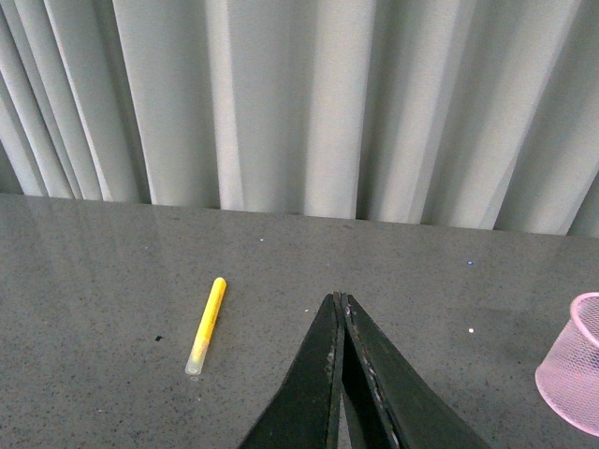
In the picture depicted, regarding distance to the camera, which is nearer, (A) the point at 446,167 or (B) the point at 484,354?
(B) the point at 484,354

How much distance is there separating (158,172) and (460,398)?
52.4 centimetres

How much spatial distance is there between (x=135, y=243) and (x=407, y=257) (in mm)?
403

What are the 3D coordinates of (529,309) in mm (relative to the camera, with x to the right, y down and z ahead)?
(290, 100, 468)

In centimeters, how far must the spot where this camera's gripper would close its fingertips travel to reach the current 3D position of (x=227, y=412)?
28.3

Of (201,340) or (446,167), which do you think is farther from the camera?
(446,167)

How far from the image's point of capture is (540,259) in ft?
1.854

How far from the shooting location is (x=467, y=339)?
42.2 cm

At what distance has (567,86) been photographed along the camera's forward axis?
533mm

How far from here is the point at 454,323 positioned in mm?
443

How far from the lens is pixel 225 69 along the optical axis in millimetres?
511

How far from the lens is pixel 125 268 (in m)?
0.500

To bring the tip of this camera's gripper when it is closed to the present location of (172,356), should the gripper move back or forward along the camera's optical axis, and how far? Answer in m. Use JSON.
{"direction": "forward", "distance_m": 0.280}

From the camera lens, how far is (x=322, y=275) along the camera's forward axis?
1.660ft

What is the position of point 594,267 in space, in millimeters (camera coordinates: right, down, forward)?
(443, 56, 555)

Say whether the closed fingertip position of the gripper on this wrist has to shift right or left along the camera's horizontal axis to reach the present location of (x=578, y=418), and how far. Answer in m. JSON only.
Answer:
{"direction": "right", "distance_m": 0.244}

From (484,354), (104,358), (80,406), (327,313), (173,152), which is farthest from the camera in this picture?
(173,152)

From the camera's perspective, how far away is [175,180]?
625mm

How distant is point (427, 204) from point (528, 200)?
166 millimetres

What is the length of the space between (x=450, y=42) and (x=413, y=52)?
4.7 cm

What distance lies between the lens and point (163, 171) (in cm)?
60.7

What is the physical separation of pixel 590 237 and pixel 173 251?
2.256ft

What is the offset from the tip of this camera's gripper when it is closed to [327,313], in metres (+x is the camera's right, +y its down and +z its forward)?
(-0.002, -0.002, -0.015)

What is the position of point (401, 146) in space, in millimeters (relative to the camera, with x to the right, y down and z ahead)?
(156, -127, 566)

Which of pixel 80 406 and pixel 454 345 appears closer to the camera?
pixel 80 406

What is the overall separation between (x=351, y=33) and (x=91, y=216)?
0.487 m

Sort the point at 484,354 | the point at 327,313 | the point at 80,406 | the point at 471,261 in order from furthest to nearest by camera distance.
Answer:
the point at 471,261
the point at 484,354
the point at 80,406
the point at 327,313
